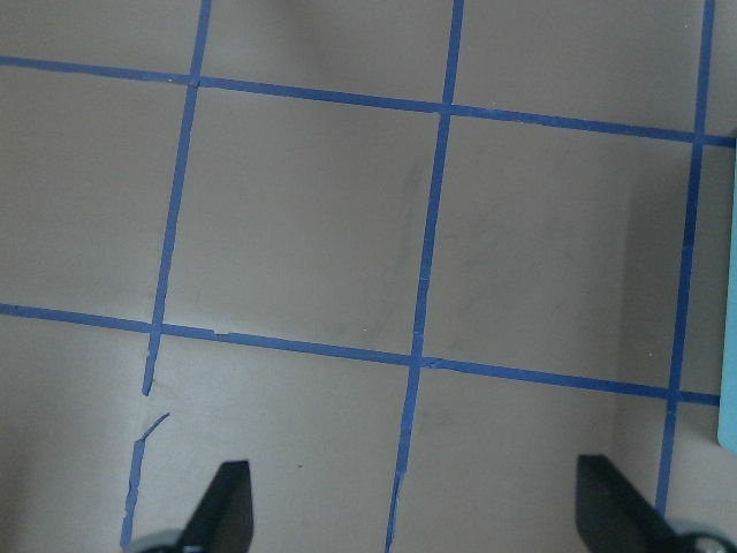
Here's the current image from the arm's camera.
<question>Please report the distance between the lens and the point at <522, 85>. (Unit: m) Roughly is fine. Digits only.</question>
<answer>0.50</answer>
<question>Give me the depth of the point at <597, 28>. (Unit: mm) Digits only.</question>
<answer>502</answer>
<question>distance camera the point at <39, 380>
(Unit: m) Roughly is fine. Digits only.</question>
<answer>0.50</answer>
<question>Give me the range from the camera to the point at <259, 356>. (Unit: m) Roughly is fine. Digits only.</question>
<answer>0.50</answer>
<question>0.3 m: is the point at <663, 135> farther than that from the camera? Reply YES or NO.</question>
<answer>YES</answer>
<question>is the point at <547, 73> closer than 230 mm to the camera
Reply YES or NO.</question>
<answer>NO</answer>
